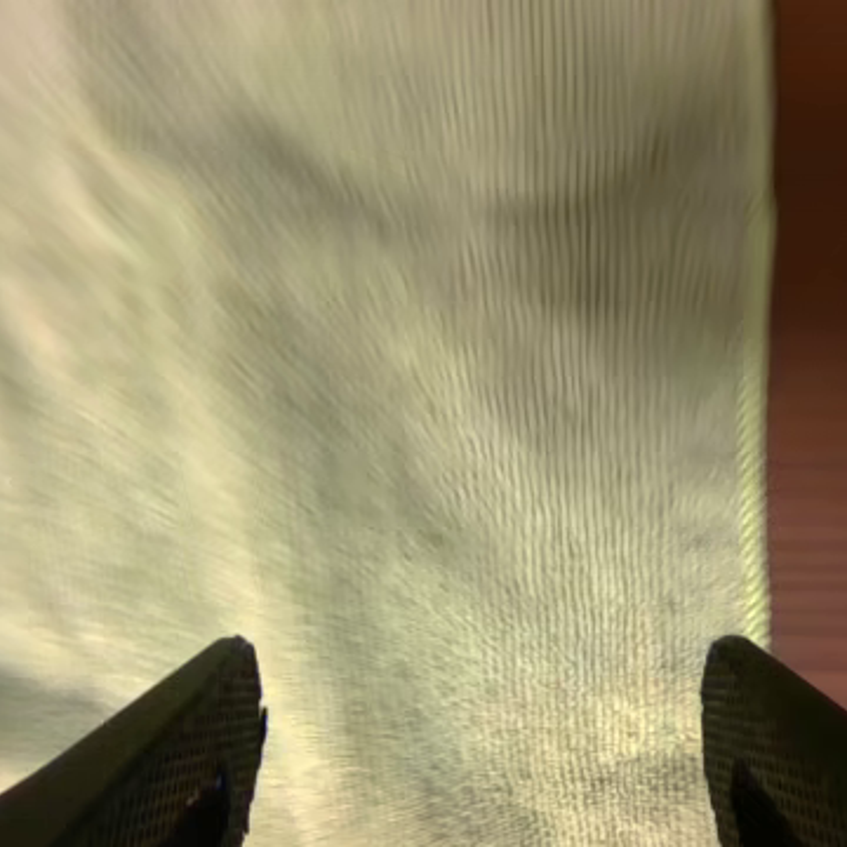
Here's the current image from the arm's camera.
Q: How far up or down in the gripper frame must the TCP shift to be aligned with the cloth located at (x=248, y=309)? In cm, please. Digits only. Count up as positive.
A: 2.6
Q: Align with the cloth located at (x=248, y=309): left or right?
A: left
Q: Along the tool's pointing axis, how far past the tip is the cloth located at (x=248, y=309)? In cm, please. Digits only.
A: 8.2
